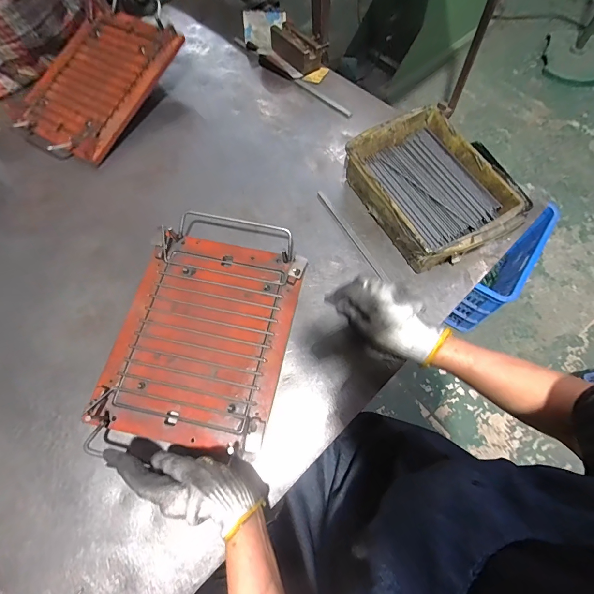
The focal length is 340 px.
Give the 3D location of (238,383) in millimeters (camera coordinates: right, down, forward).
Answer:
(-81, 121, 471)

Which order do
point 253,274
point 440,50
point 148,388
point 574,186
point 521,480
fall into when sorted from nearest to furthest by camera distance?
1. point 521,480
2. point 148,388
3. point 253,274
4. point 574,186
5. point 440,50

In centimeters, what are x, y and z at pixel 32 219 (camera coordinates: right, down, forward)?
(-46.0, -13.3, 61.3)

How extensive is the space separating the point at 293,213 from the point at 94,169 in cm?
38.7

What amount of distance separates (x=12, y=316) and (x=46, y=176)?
27.6cm

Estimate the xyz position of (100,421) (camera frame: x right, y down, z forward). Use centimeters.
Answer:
(-25.6, 16.3, 44.7)

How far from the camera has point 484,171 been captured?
0.52 m

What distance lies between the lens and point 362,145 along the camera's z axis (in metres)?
0.56

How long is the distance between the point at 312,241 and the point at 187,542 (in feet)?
1.48

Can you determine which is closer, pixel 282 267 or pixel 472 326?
pixel 282 267

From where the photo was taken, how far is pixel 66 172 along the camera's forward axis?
649 millimetres

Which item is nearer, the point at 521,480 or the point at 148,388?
the point at 521,480

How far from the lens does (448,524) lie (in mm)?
256

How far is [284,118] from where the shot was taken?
68.7 centimetres

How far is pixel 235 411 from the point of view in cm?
45.7

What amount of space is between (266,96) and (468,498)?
2.506 ft

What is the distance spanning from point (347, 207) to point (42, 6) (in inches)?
28.08

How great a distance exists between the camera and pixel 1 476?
0.45m

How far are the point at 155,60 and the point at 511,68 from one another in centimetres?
180.9

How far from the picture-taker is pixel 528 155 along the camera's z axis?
1538mm

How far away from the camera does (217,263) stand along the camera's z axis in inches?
21.38

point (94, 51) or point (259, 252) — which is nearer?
point (259, 252)

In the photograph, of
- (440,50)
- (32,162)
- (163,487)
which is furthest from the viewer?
(440,50)
